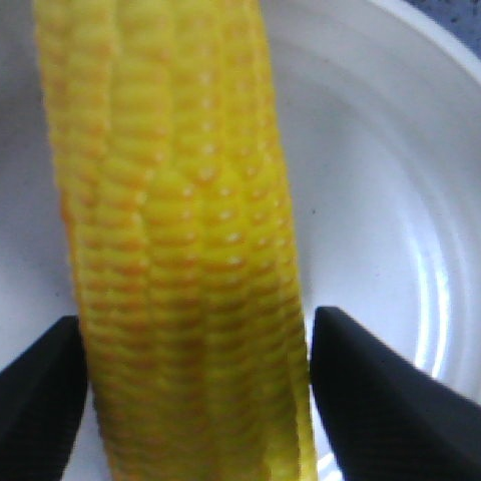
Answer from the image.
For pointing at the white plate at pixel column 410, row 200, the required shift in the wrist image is up.
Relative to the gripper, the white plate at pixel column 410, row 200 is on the right.
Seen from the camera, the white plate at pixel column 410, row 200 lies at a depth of 4.6 in.
